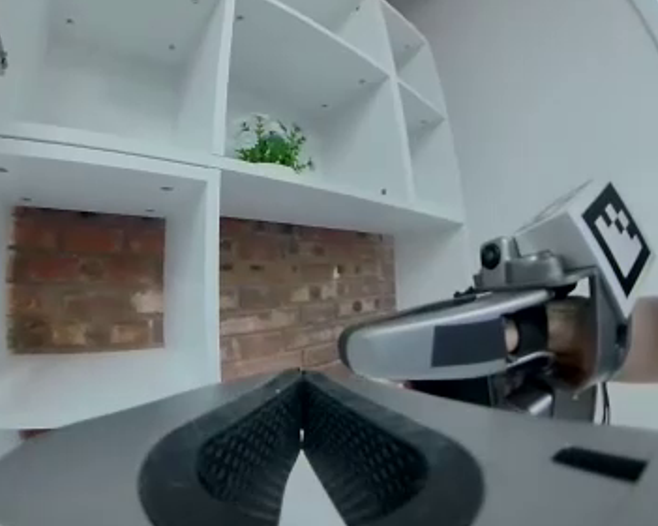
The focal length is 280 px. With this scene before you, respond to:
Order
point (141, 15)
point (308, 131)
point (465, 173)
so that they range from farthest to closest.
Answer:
point (465, 173), point (308, 131), point (141, 15)

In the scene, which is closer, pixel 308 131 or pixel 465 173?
pixel 308 131

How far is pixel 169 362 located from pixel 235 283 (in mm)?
263

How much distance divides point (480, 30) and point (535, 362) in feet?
4.77

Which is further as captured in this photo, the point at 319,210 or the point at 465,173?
the point at 465,173

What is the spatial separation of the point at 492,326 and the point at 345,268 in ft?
2.46

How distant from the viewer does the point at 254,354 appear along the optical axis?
64.4cm

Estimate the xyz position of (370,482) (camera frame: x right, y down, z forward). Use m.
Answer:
(0.013, 0.062, 0.071)

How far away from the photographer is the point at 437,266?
837 mm

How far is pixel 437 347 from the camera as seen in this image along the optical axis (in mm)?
125

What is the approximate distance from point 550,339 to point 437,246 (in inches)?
29.23

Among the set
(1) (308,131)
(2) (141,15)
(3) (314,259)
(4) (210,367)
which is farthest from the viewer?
(3) (314,259)

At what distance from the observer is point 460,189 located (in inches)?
30.48

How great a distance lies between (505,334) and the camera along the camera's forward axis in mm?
122

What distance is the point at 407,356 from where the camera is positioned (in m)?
0.13

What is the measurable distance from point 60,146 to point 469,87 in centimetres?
136.0

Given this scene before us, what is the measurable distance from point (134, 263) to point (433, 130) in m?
0.88

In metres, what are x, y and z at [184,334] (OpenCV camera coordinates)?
(-0.184, 0.096, 0.337)

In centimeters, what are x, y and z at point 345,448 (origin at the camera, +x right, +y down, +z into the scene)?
(0.6, 5.8, 8.2)

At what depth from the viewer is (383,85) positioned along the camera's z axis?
58.8cm

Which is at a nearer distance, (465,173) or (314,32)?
(314,32)

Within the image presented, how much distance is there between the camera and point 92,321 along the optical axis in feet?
1.36

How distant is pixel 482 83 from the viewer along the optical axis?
979 millimetres
